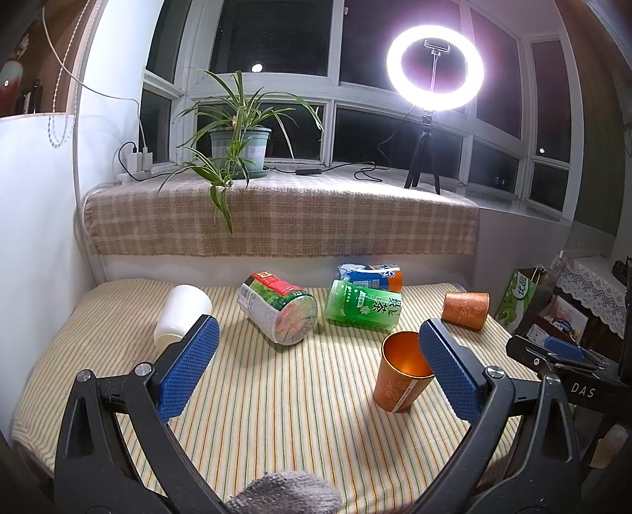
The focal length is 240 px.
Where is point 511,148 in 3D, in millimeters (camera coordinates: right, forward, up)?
(1497, 1283, 779)

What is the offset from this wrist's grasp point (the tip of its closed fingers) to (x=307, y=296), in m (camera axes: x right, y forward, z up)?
(-0.012, 0.200, -0.029)

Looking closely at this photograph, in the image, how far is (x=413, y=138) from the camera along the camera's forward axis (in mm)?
1221

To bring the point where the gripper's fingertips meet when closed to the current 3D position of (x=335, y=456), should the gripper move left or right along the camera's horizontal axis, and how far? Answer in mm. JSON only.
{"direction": "right", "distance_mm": 20}

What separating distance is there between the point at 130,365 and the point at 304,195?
1.346 ft

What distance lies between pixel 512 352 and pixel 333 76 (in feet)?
4.20

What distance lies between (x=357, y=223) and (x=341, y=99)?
90.8cm

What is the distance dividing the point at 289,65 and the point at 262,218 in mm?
1003

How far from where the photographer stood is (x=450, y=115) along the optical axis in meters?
1.15

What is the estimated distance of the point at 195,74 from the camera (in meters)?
0.85

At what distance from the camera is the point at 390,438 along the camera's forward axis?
204mm

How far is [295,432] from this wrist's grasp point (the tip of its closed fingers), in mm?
185

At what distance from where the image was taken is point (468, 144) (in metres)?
1.24

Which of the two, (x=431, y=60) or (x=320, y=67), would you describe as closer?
(x=431, y=60)

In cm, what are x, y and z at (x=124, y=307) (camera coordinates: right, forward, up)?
(-36.9, 34.8, -11.0)

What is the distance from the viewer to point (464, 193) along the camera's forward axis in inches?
53.43

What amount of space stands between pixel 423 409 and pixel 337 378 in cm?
12.4

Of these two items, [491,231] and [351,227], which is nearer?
[351,227]

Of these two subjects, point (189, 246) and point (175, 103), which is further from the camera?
point (175, 103)

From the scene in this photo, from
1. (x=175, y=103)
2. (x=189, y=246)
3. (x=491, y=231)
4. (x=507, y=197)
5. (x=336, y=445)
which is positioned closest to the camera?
(x=336, y=445)

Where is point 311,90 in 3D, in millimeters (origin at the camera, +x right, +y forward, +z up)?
(-22, 1008, 780)

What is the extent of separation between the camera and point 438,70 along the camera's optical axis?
45.2 cm

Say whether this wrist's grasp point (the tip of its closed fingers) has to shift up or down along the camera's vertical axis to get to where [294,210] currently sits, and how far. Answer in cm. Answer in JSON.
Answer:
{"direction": "up", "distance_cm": 10.8}

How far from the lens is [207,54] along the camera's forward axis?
825 millimetres

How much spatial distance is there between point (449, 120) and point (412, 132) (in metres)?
0.29

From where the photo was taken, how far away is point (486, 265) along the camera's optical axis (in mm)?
601

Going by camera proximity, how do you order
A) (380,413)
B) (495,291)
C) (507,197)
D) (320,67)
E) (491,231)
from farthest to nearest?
1. (507,197)
2. (320,67)
3. (495,291)
4. (491,231)
5. (380,413)
